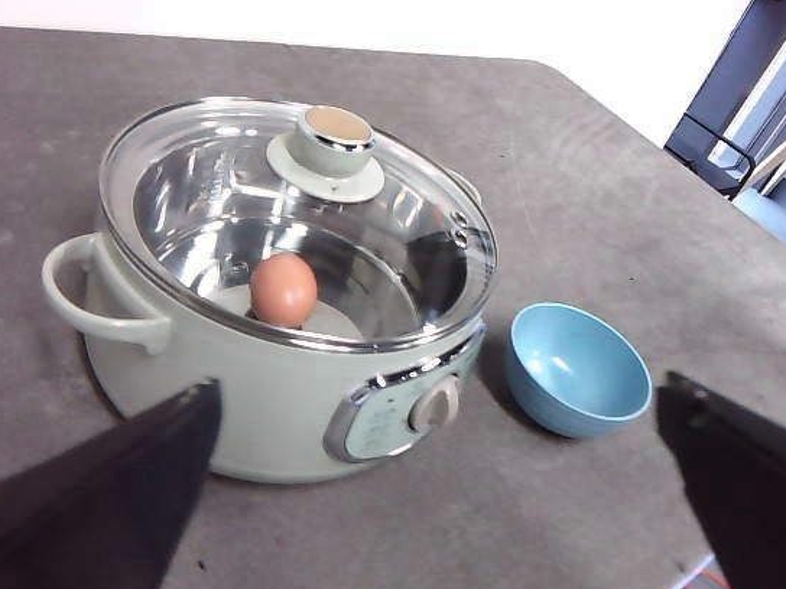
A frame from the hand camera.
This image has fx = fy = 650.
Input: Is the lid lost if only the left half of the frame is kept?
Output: no
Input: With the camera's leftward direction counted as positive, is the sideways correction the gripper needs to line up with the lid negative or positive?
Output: positive
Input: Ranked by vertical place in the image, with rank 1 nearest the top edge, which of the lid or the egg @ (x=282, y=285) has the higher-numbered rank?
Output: the egg
